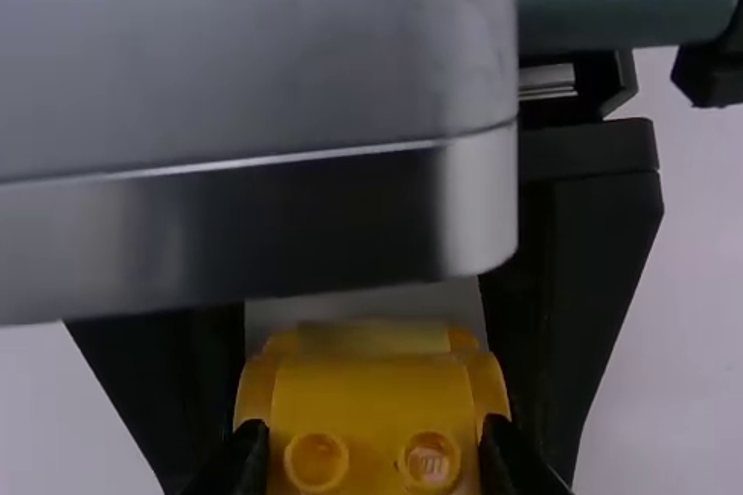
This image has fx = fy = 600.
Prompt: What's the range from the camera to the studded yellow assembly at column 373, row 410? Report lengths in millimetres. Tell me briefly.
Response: Estimated at 92 mm.

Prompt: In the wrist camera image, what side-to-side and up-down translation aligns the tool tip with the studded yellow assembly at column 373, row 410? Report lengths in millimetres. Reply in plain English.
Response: 1 mm left and 8 mm up to line up with the studded yellow assembly at column 373, row 410.

